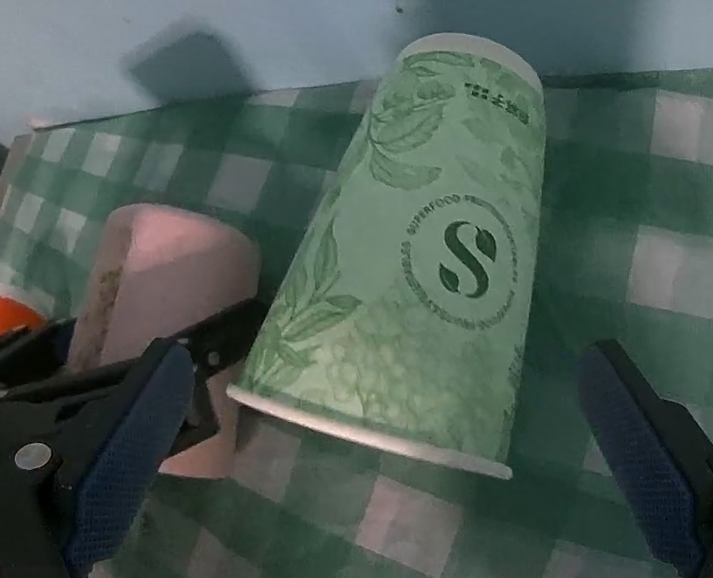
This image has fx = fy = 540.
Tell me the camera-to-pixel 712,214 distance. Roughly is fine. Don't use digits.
sixteen centimetres
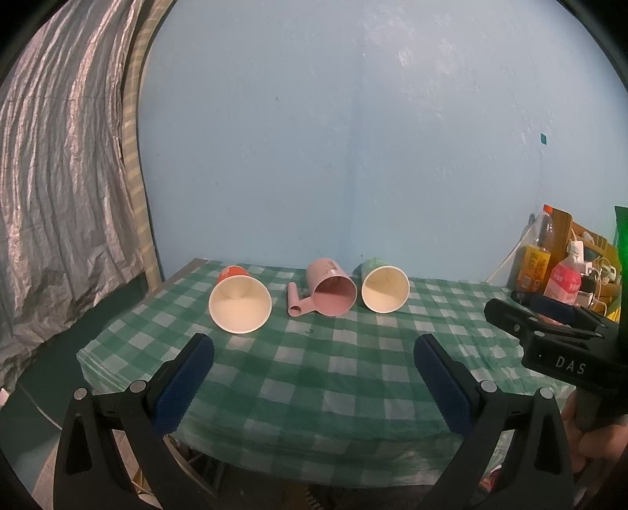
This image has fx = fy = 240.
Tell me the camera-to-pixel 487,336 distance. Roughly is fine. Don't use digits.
thirty-four centimetres
